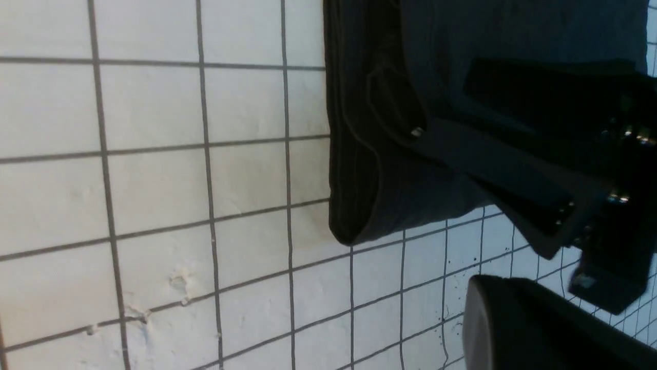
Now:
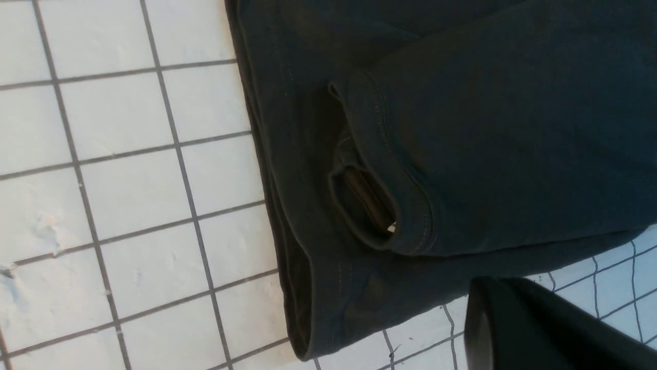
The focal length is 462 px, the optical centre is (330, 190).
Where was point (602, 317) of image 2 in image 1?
hidden
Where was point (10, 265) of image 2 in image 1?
[145, 312]
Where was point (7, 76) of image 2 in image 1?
[169, 137]
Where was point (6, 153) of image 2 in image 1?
[157, 209]
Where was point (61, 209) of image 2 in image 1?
[194, 262]
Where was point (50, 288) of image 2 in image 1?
[175, 332]
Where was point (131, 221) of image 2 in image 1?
[245, 272]
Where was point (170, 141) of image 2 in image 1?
[285, 202]
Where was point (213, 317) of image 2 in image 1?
[290, 354]
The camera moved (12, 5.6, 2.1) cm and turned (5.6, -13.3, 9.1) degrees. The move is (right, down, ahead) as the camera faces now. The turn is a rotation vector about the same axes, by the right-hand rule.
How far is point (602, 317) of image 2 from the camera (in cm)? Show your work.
Match in image 1: hidden, so can't triangulate
Depth: about 37.2 cm
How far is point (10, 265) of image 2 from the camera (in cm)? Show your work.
Match in image 1: (145, 312)
Lens distortion: small
Without the rotation = (145, 312) rotated by (-5.6, 13.3, -9.1) degrees = (281, 372)
Shift in x = 281 - 10 = 271 px
Pixels from centre = 281 - 330 = -49 px
Depth = (focal length * move right - pixels from centre * move ahead) / shift = (462 * 12 - (-49) * 2.1) / 271 = (5544 - (-102.9)) / 271 = 5646.9 / 271 = 20.8 cm
